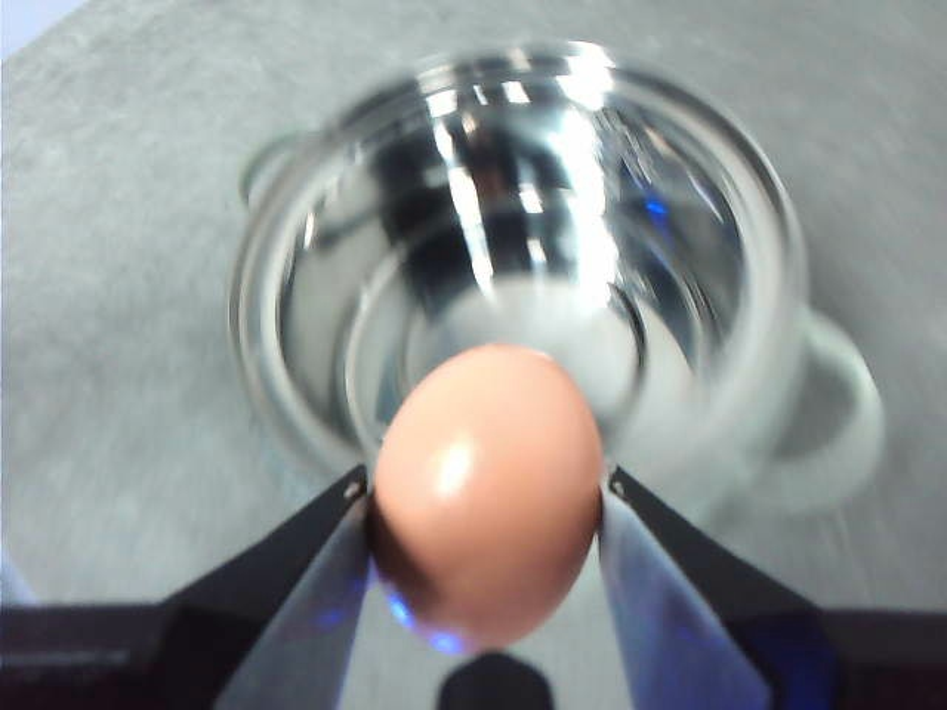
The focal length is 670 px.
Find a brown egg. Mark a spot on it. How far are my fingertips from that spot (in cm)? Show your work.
Where the fingertips would meet: at (484, 481), depth ≈ 13.4 cm
Brown egg: at (489, 506), depth ≈ 10.5 cm
Ahead = object depth − fingertip depth = 10.5 − 13.4 = -2.9 cm
Right of the fingertips ≈ 0.1 cm
Down from the fingertips ≈ -0.2 cm
Straight-line distance = √(ahead² + right² + down²) = √((-2.9)² + 0.1² + (-0.2)²) = 2.9 cm
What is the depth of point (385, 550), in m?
0.114
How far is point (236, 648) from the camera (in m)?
0.071
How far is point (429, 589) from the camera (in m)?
0.109
